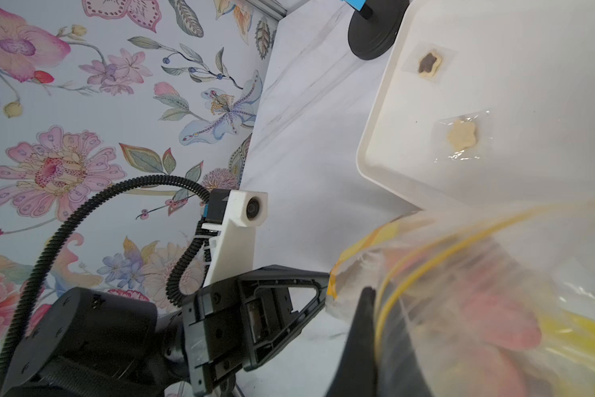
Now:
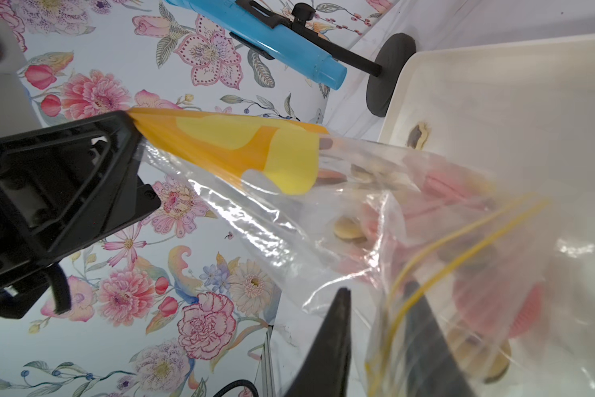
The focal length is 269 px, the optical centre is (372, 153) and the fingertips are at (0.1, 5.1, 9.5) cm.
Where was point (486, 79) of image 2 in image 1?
[507, 4]
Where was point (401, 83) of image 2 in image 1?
[407, 18]
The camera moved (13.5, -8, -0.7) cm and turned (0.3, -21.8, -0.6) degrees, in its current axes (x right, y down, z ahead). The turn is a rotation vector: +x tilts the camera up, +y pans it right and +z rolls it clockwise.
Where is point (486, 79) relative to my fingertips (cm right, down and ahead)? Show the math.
Same point in image 1: (507, 4)
Lens distortion: small
With the camera's turn undone = (507, 4) rotated by (-0.3, 21.8, 0.6) degrees = (677, -43)
Parallax in x = 677 - 486 = 191 px
Pixels from centre = 677 - 372 = 305 px
Depth = (focal length * move right - pixels from centre * move ahead) / parallax = (269 * 13.5 - 305 * (-0.7)) / 191 = (3631.5 - (-213.5)) / 191 = 3845 / 191 = 20.1 cm
Right of the camera: about 8.5 cm
Down from the camera: about -5.1 cm
Offset = (right, down, depth) - fingertips = (8.5, -5.1, 20.1) - (0.1, 5.1, 9.5) = (8.4, -10.2, 10.6) cm
Would the fingertips close on that exact spot? no
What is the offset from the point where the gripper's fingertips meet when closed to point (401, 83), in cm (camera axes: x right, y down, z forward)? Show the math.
Same point in image 1: (407, 18)
Lens distortion: small
With the camera's turn undone = (407, 18) rotated by (-0.3, 21.8, 0.6) degrees = (524, 2)
Parallax in x = 524 - 401 = 123 px
Pixels from centre = 524 - 372 = 152 px
Depth = (focal length * move right - pixels from centre * move ahead) / parallax = (269 * 13.5 - 152 * (-0.7)) / 123 = (3631.5 - (-106.4)) / 123 = 3737.9 / 123 = 30.4 cm
Right of the camera: about 3.2 cm
Down from the camera: about -7.3 cm
Offset = (right, down, depth) - fingertips = (3.2, -7.3, 30.4) - (0.1, 5.1, 9.5) = (3.1, -12.4, 20.9) cm
Would the fingertips close on that exact spot? no
